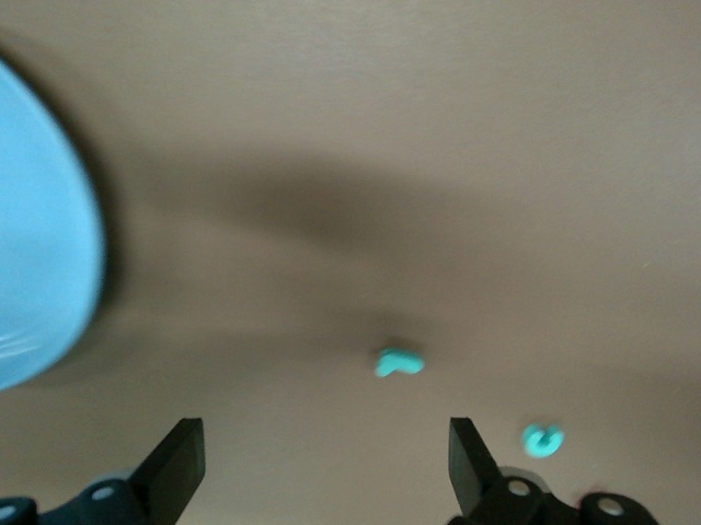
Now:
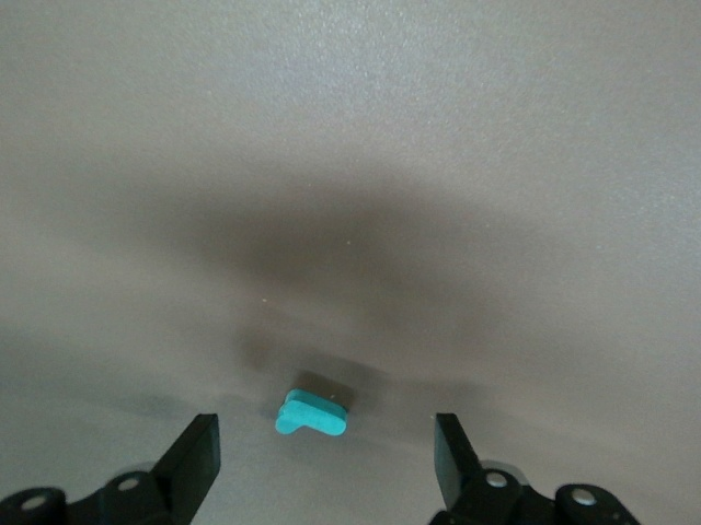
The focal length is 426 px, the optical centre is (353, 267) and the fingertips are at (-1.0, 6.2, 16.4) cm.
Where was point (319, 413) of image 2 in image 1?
[404, 360]
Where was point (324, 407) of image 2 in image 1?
[407, 355]
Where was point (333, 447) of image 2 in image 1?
[415, 381]
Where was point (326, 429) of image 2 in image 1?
[411, 369]
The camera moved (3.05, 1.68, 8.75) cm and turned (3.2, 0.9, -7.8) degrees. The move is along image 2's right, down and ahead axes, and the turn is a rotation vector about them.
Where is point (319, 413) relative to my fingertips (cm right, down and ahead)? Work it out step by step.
Same point in image 1: (404, 360)
Lens distortion: small
Corrected for the turn = (404, 360) rotated by (-3.2, -0.9, 7.8) degrees = (383, 391)
Shift in x = 383 - 319 = 64 px
Pixels from centre = 383 - 353 = 30 px
Depth = (focal length * move right - pixels from centre * move ahead) / shift = (426 * 3.05 - 30 * 8.75) / 64 = (1299.3 - 262.5) / 64 = 1036.8 / 64 = 16.2 cm
Right of the camera = (x - centre x) * depth / focal length = (319 - 353) * 16.2 / 426 = -1.3 cm
Down from the camera = (y - centre y) * depth / focal length = (413 - 267) * 16.2 / 426 = 5.6 cm
From the fingertips = (right, down, depth) - fingertips = (-1.3, 5.6, 16.2) - (-1.0, 6.2, 16.4) = (-0.3, -0.6, -0.2) cm
Between the fingers? yes
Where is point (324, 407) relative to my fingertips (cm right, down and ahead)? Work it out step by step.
Same point in image 1: (407, 355)
Lens distortion: small
Corrected for the turn = (407, 355) rotated by (-3.2, -0.9, 7.8) degrees = (387, 386)
Shift in x = 387 - 324 = 63 px
Pixels from centre = 387 - 353 = 34 px
Depth = (focal length * move right - pixels from centre * move ahead) / shift = (426 * 3.05 - 34 * 8.75) / 63 = (1299.3 - 297.5) / 63 = 1001.8 / 63 = 15.9 cm
Right of the camera = (x - centre x) * depth / focal length = (324 - 353) * 15.9 / 426 = -1.1 cm
Down from the camera = (y - centre y) * depth / focal length = (407 - 267) * 15.9 / 426 = 5.2 cm
From the fingertips = (right, down, depth) - fingertips = (-1.1, 5.2, 15.9) - (-1.0, 6.2, 16.4) = (-0.1, -1.0, -0.5) cm
Between the fingers? yes
